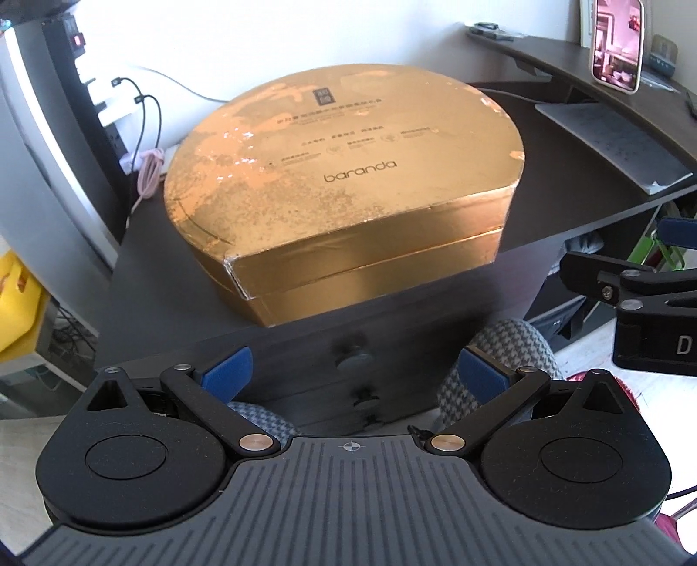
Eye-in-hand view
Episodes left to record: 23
Q1. Tell me the distance from the viewpoint to the large gold box at (340, 173).
A1. 249 millimetres.

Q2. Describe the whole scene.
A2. A worn, shiny gold box marked "baranda" rests on a dark desk against a pale wall, with cables to its left and a phone standing on a raised shelf to the right. A black gripper with blue-padded jaws fills the bottom of the view, and part of another black gripper reaches in from the right. Something yellow is at the left edge, and patterned fabric shows below the desk's edge.

Q3. Distance from the dark desk at (147, 261) to pixel (94, 152)?
A3. 271 millimetres.

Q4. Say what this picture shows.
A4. A large gold box with a curved back and a straight front sits on a dark desk, with a black gripper in the foreground.

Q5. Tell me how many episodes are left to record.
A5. There are 23 episodes left to record.

Q6. Of the two, pixel (219, 233) and the dark desk at (147, 261), which one is farther back?
A6. The dark desk at (147, 261).

